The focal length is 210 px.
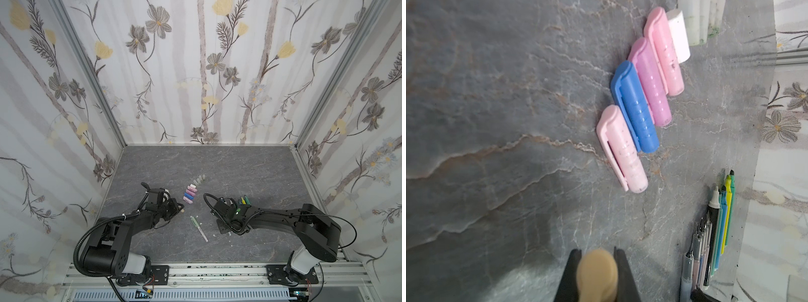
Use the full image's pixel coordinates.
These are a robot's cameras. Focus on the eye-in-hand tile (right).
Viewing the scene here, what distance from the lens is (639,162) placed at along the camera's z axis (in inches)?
5.14

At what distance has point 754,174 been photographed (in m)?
0.613

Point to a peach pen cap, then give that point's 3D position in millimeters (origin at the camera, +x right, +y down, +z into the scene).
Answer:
(596, 282), at (-4, 41, 74)

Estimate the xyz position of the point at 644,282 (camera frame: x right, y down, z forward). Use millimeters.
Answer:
(31, 104, 190)

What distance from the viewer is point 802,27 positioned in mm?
588

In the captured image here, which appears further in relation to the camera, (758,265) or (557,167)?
(758,265)

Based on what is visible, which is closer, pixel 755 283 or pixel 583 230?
pixel 583 230

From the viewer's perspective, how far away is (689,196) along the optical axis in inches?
9.62

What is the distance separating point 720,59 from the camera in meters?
0.254

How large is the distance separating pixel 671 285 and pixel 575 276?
20.9cm

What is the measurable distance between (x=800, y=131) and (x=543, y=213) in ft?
2.754

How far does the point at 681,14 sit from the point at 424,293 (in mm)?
179

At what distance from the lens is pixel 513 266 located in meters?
0.092

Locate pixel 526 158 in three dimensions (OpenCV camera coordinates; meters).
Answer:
(-0.033, 0.003, 0.087)

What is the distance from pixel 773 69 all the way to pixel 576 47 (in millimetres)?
748

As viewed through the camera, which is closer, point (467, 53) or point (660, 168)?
point (467, 53)

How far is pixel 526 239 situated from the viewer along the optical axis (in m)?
0.094

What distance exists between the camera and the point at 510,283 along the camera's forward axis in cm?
9.2
